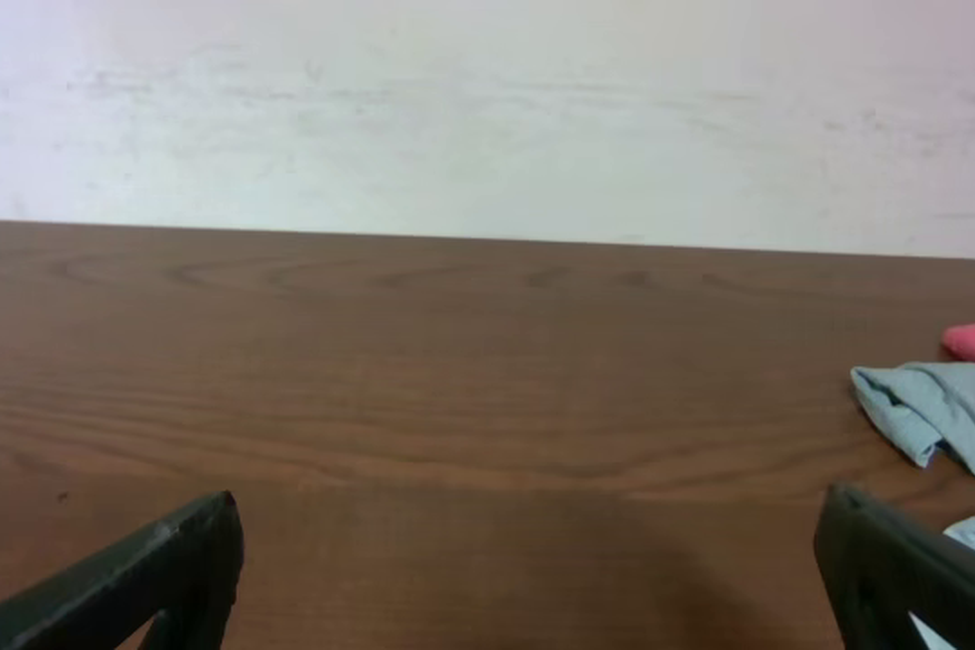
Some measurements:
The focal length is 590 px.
In this image, is the light blue garment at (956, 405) less than 60 centimetres from the tips of the fingers? Yes or no?
Yes
